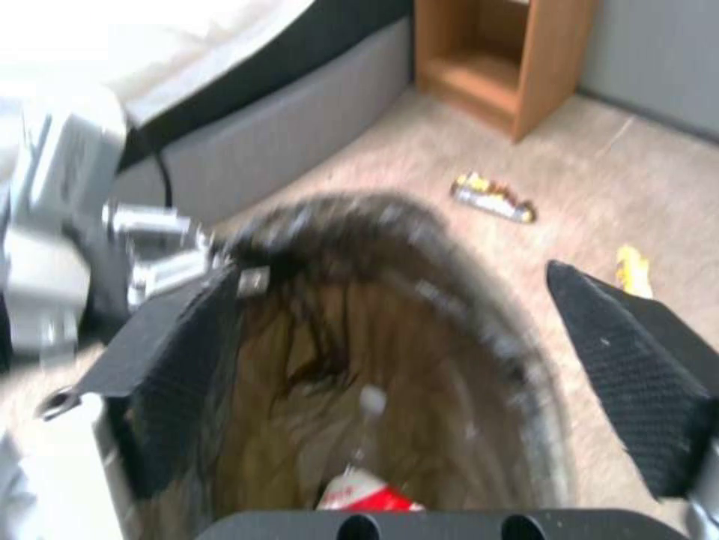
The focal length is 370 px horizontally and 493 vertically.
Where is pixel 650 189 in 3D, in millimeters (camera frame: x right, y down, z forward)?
(693, -145, 857)

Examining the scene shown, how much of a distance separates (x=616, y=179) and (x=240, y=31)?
36.81 inches

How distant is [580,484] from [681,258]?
0.464 m

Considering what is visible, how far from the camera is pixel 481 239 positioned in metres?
0.838

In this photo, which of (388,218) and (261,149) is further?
(261,149)

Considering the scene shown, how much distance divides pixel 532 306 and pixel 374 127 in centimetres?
66.9

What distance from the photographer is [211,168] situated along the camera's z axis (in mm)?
915

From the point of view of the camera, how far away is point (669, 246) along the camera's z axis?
745mm

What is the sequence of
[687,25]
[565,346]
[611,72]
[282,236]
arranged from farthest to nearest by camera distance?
[611,72] → [687,25] → [565,346] → [282,236]

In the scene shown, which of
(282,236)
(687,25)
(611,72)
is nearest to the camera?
(282,236)

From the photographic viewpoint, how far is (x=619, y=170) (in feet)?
2.983

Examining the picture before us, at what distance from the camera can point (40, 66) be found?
24.08 inches

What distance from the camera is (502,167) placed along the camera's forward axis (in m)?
0.977

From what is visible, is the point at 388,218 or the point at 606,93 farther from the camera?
the point at 606,93

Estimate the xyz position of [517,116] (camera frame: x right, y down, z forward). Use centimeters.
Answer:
(43.0, -31.4, 98.3)

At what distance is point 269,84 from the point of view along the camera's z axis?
3.077ft

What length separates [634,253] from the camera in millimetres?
709

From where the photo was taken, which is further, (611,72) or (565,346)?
(611,72)

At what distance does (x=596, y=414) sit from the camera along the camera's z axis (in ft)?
1.869

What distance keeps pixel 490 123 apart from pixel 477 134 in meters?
0.048

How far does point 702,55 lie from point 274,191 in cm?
110.6

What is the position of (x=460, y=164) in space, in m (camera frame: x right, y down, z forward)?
(0.279, -0.221, 1.009)

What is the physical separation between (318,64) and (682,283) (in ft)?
2.987
